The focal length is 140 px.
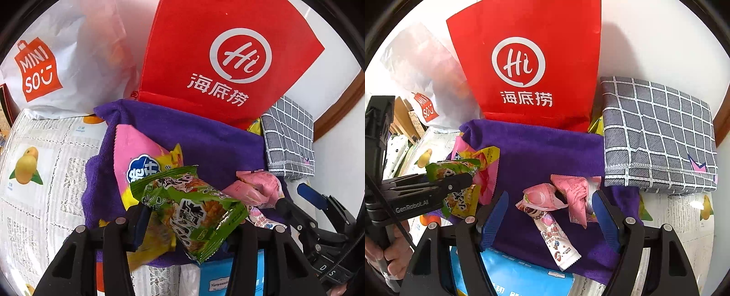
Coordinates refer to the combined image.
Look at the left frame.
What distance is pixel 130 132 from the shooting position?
13.9 cm

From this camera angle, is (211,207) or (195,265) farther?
(195,265)

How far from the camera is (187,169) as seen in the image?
4.72 inches

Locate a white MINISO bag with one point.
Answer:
(52, 64)

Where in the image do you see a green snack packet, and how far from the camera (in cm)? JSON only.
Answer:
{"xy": [191, 205], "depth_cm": 7.5}

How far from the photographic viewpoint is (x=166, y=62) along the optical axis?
0.475 feet

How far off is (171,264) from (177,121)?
19.9 centimetres

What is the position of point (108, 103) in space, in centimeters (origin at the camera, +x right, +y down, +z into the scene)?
(-10.2, -7.9, 17.1)

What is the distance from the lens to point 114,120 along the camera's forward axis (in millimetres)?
169

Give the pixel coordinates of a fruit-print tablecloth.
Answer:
(38,173)

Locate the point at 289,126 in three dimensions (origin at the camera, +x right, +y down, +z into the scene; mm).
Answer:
(309, -89, 299)

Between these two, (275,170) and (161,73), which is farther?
(275,170)

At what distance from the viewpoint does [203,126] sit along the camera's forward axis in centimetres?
22.9

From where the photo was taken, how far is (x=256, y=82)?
0.16 meters

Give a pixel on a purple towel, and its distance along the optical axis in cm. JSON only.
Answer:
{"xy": [205, 145], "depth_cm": 23.7}

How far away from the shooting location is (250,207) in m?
0.18

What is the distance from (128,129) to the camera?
14.0 centimetres

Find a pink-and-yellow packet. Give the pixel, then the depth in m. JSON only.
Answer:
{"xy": [136, 154], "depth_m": 0.131}

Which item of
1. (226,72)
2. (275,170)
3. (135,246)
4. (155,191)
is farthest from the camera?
(275,170)

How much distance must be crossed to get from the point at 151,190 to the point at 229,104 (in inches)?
7.29

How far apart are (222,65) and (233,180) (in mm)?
181
